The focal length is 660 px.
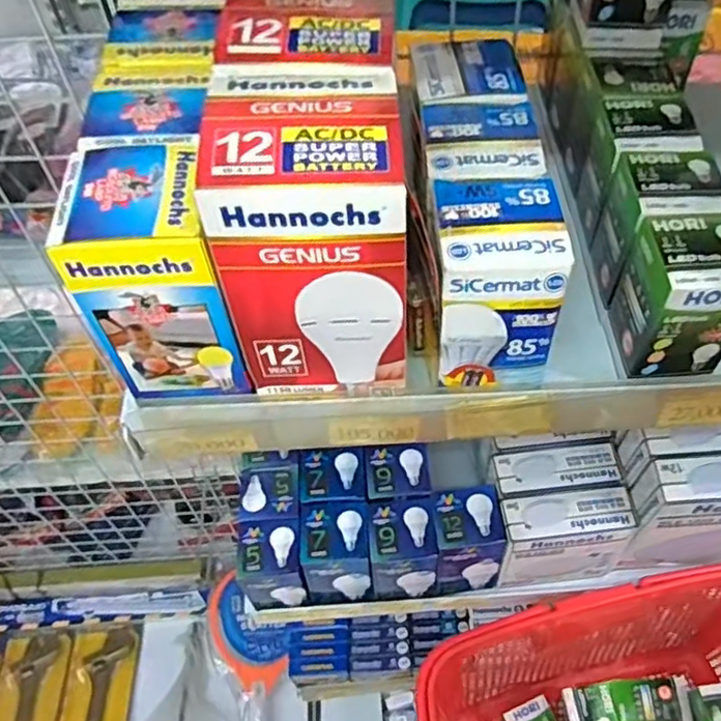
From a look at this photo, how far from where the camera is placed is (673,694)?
2.250 feet

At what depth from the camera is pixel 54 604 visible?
1.462 m

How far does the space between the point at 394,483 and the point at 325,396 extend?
0.282m

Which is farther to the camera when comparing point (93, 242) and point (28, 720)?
point (28, 720)

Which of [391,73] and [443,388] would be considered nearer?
[391,73]

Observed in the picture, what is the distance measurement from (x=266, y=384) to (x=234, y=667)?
119.6cm

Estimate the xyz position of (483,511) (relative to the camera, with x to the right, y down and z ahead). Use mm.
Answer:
(113, 139, 585)

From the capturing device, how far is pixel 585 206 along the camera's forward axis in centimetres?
45.6

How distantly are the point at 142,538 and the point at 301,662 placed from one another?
2.248 ft

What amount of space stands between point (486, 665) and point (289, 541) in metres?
0.429

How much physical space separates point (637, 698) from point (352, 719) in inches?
30.85

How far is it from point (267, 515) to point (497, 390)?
332mm

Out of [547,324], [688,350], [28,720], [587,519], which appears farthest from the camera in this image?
[28,720]

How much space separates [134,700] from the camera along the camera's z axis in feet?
4.552

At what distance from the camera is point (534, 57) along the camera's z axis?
23.49 inches

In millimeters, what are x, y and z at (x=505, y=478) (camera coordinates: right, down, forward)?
(139, 113, 610)

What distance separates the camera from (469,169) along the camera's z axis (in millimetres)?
344

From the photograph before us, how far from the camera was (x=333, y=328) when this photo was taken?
1.071 feet

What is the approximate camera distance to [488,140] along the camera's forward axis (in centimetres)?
35.6

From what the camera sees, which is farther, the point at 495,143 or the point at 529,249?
the point at 495,143

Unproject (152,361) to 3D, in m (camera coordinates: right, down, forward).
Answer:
(-0.101, 0.002, 0.344)

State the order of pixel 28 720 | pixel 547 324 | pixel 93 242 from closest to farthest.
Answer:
pixel 93 242, pixel 547 324, pixel 28 720

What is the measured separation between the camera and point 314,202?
27.3 cm
